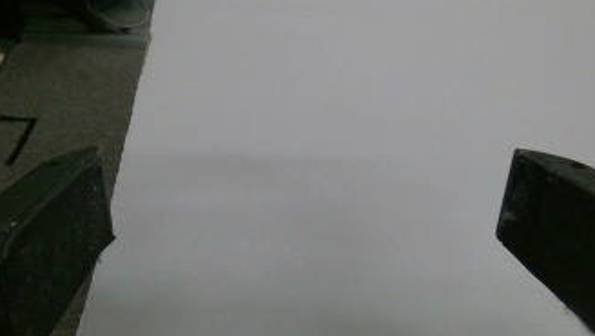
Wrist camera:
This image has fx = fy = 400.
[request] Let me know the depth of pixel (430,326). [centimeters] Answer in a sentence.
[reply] Looking through the camera, pixel (430,326) is about 17.6 cm away.
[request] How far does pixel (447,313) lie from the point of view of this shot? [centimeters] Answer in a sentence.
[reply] In camera coordinates, pixel (447,313) has a depth of 18.0 cm.
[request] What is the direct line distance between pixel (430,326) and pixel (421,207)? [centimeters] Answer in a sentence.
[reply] The actual distance between pixel (430,326) and pixel (421,207) is close to 5.7 cm.
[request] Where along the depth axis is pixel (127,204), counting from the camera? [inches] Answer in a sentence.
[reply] In this image, the depth of pixel (127,204) is roughly 7.5 in.
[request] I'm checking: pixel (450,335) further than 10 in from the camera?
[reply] Nope.
